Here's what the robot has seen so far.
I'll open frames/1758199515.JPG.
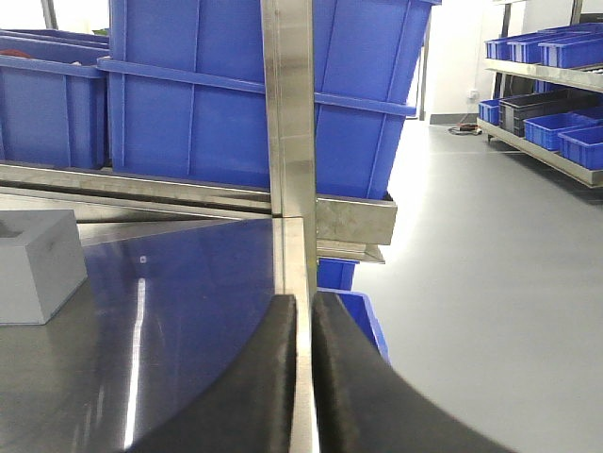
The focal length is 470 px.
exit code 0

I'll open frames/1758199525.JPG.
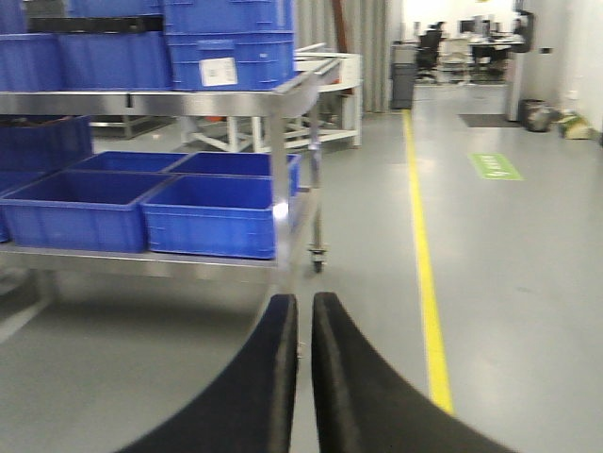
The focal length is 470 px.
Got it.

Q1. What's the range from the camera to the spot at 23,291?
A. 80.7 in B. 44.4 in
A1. A

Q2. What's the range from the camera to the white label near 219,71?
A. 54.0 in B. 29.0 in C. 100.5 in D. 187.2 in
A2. A

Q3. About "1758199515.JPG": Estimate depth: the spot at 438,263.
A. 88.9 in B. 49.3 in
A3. A

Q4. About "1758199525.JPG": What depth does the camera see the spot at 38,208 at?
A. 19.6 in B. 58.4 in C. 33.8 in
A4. B

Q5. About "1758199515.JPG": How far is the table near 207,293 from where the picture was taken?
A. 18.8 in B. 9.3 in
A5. A

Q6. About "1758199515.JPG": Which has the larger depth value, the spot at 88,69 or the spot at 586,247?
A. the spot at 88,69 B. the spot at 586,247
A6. B

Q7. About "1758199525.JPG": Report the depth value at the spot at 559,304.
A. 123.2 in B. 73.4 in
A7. B

